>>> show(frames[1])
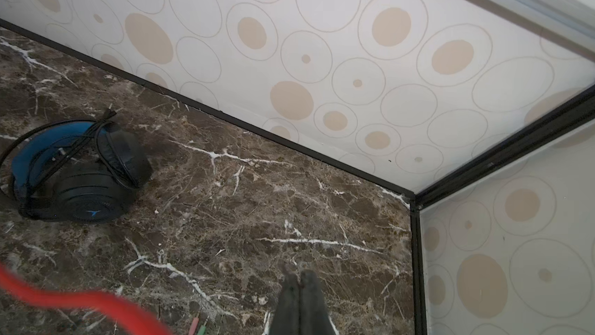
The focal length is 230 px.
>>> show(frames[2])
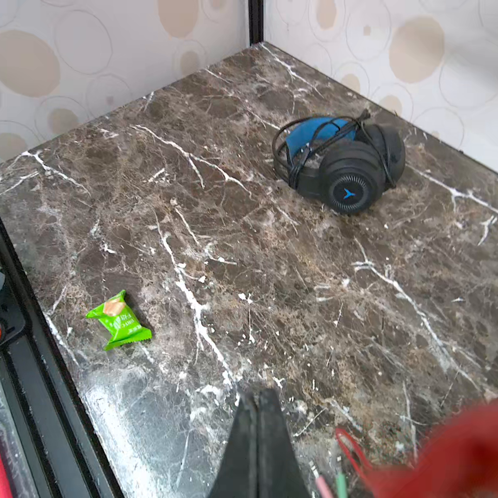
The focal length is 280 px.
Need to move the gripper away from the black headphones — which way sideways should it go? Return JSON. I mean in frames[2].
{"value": "left"}
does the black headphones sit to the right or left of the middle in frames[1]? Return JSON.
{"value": "left"}
